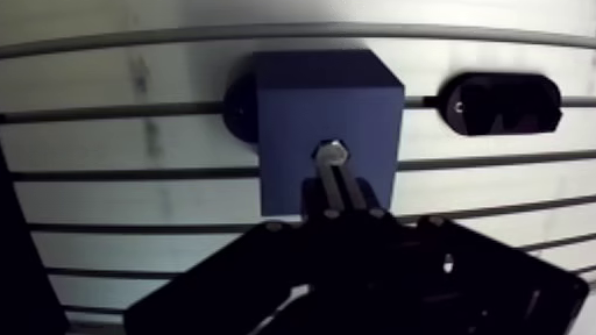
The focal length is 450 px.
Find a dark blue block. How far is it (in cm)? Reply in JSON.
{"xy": [330, 91], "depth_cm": 21.5}
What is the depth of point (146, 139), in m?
0.304
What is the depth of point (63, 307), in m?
0.387
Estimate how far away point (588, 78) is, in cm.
28.1
